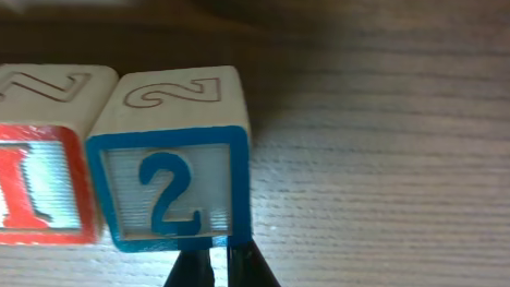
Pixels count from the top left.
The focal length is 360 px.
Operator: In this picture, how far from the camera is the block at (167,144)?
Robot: 6 centimetres, roughly.
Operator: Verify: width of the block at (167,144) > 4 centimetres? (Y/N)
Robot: N
